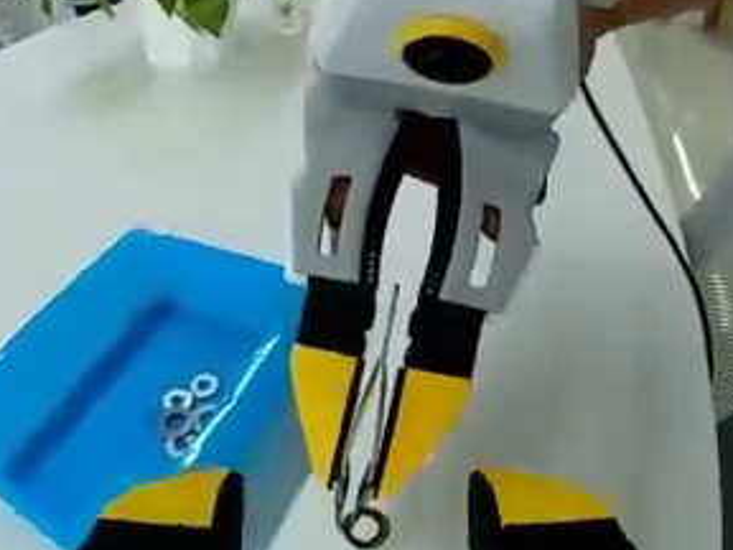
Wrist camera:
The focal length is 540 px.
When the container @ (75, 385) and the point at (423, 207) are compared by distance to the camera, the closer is the container @ (75, 385).
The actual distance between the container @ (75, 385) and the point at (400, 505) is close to 17.8 cm.
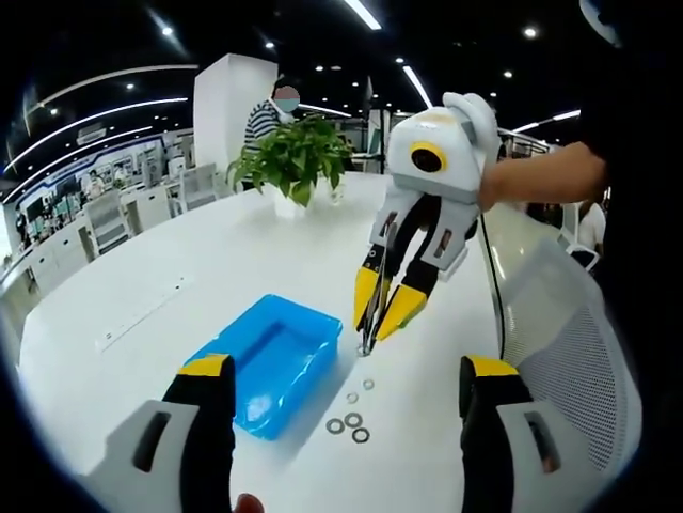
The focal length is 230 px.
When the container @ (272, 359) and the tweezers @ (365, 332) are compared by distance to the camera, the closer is the tweezers.
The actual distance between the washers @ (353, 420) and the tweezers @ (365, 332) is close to 11.8 cm.
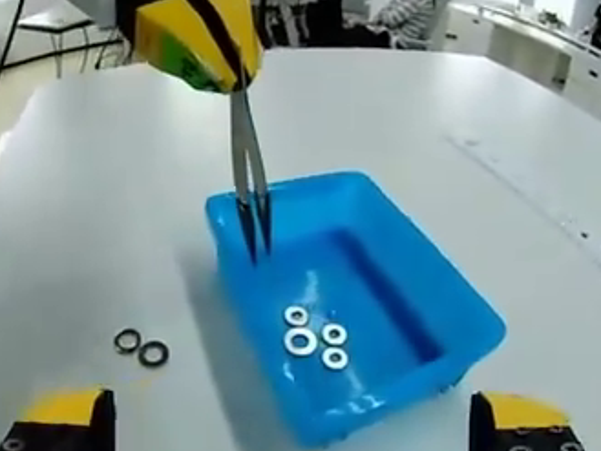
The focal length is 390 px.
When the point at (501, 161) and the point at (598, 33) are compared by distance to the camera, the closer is the point at (501, 161).
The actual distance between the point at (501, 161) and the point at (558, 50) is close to 281.8 cm.
